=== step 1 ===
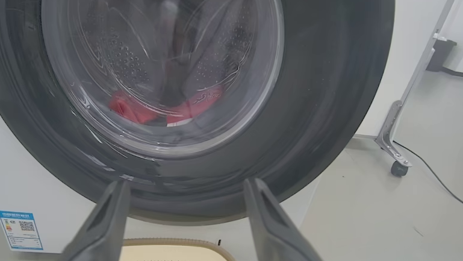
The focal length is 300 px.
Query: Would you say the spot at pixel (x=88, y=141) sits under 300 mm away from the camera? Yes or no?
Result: no
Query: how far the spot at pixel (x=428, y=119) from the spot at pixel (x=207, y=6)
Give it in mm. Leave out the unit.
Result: 1726
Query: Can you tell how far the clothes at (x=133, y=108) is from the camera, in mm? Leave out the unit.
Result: 423
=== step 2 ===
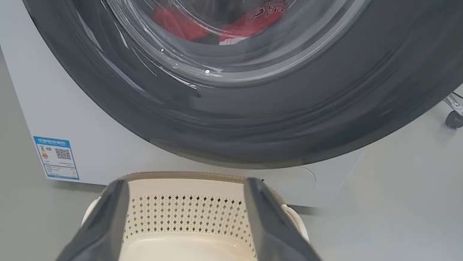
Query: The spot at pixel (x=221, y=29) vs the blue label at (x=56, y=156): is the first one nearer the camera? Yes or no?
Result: yes
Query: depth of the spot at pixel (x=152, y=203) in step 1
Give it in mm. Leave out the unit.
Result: 394
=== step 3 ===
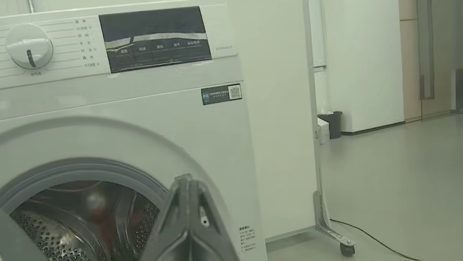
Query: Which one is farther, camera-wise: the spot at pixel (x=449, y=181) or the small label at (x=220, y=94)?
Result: spot at pixel (x=449, y=181)
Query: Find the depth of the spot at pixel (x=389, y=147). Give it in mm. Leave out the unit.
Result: 2591
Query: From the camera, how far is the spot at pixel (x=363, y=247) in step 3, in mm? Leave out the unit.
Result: 1212
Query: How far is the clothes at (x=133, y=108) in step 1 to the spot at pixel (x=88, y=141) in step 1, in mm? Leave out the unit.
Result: 80
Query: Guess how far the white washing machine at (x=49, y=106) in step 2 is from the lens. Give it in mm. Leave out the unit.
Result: 429
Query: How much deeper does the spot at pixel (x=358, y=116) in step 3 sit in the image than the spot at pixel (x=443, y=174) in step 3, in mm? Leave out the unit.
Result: 1144
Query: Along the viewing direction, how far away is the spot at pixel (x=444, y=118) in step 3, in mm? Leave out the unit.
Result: 3450
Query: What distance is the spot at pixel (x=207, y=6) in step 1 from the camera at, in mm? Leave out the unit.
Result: 392
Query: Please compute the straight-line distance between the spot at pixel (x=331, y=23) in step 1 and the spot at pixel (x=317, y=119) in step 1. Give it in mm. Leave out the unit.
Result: 107
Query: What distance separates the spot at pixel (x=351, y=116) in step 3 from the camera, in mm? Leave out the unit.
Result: 3000
